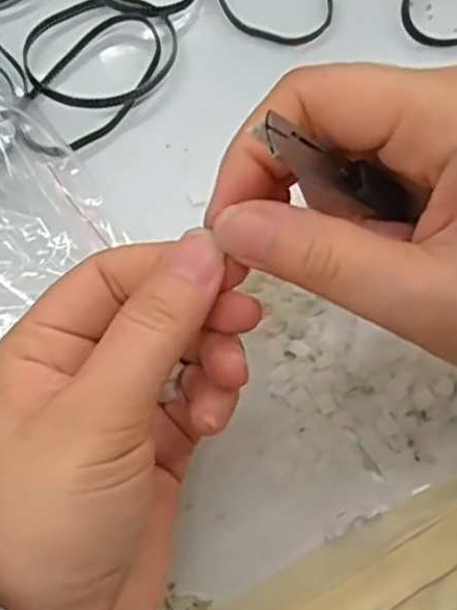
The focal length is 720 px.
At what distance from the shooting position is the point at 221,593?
0.23 metres

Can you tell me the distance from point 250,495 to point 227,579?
0.094 feet

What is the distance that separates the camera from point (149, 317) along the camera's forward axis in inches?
7.00

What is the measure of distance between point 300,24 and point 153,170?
0.09 meters

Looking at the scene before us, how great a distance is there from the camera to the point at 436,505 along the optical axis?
0.808 ft

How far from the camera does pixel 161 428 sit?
0.22 meters

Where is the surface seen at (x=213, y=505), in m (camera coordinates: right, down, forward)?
(-0.005, 0.069, 0.243)

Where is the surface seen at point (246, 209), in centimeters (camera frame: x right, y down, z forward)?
(0.5, -2.4, 18.6)

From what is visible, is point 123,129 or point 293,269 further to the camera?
point 123,129

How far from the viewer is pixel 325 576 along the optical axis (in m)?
0.23

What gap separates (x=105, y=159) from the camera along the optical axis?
0.942ft

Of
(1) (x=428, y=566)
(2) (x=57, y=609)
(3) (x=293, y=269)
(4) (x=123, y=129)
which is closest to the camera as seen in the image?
(2) (x=57, y=609)

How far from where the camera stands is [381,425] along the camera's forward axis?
0.26 m

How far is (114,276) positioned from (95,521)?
0.238 ft

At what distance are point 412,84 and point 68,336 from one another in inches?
4.33

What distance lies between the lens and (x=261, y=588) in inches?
9.15

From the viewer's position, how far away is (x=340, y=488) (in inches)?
9.70

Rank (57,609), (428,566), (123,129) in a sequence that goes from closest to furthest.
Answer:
(57,609)
(428,566)
(123,129)

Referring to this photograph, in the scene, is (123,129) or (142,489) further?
(123,129)

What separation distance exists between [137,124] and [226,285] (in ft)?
0.42

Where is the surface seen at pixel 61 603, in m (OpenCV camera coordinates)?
(-0.039, 0.069, 0.162)

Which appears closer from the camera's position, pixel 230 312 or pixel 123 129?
pixel 230 312
